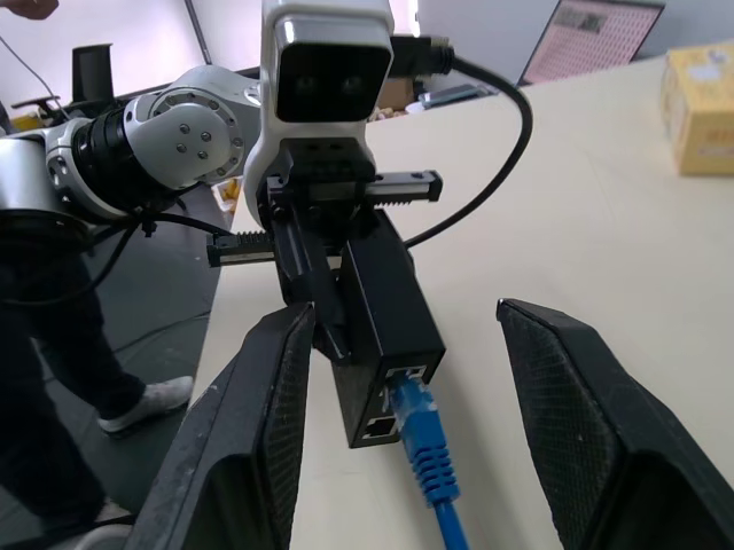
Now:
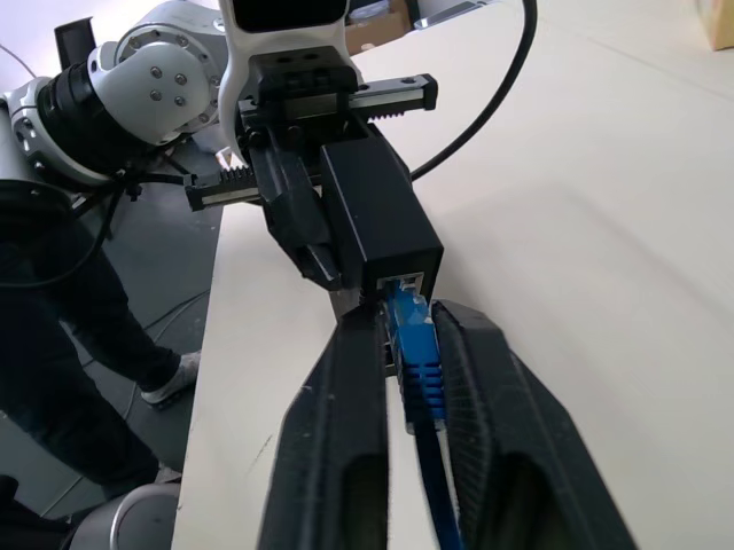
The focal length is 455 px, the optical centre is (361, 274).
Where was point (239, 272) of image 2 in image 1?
[234, 321]
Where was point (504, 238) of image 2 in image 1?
[485, 322]
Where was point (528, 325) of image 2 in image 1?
[500, 408]
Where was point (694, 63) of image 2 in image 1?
[662, 182]
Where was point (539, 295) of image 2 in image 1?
hidden
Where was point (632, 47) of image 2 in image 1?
[611, 158]
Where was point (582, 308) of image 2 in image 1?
hidden
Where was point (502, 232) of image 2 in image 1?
[484, 315]
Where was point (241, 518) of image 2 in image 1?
out of view
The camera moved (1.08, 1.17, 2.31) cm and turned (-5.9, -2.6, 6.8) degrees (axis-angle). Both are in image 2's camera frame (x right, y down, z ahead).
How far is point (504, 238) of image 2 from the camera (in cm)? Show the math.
Same point in image 1: (485, 322)
Lens distortion: small
With the camera's turn undone = (485, 322) rotated by (5.9, 2.6, -6.8) degrees = (509, 259)
Parallax in y = 259 - 238 = 21 px
Pixels from centre = 259 - 274 = -15 px
Depth = (focal length * move down - pixels from centre * move ahead) / parallax = (455 * 1.17 - (-15) * 2.31) / 21 = (532.35 - (-34.65)) / 21 = 567 / 21 = 27.0 cm
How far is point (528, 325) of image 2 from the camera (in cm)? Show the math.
Same point in image 1: (500, 408)
Lens distortion: small
With the camera's turn undone = (500, 408) rotated by (5.9, 2.6, -6.8) degrees = (532, 342)
Parallax in y = 342 - 325 = 17 px
Pixels from centre = 342 - 274 = 68 px
Depth = (focal length * move down - pixels from centre * move ahead) / parallax = (455 * 1.17 - 68 * 2.31) / 17 = (532.35 - 157.08) / 17 = 375.27 / 17 = 22.1 cm
